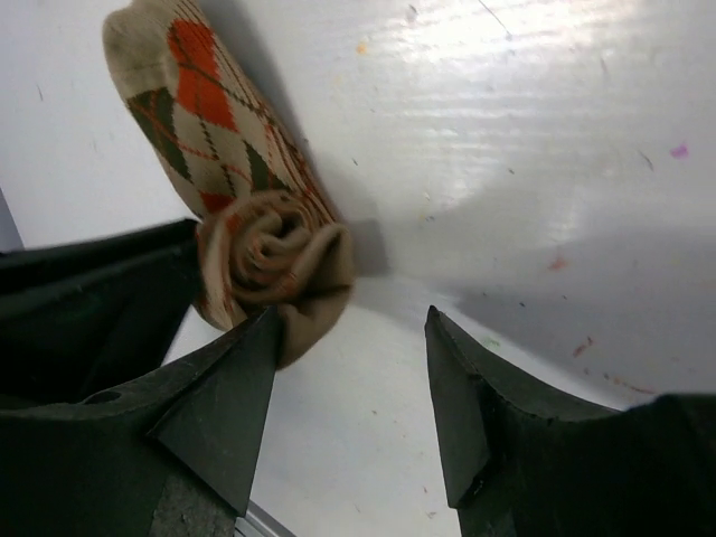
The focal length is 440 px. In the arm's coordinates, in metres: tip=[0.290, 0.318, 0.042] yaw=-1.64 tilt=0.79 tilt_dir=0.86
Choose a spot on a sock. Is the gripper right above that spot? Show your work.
Sock: pixel (274, 246)
Spot straight below the gripper: (402, 288)
Offset right in the image ~ -0.040 m
Offset up in the image ~ 0.015 m
Image right, in the arm's axes = (cos(yaw), sin(yaw)) = (cos(-1.64), sin(-1.64)) = (-0.069, -0.998)
Image up, in the arm's axes = (-sin(yaw), cos(yaw)) = (0.998, -0.069)
Move = offset right * image right + offset up * image up = -0.040 * (-0.069, -0.998) + 0.015 * (0.998, -0.069) = (0.018, 0.039) m
New position = tip + move = (0.290, 0.318) + (0.018, 0.039) = (0.308, 0.357) m
Distance to move = sqrt(0.018**2 + 0.039**2) = 0.043 m
Lined up (within 0.02 m)? 0.043 >= 0.02, so no
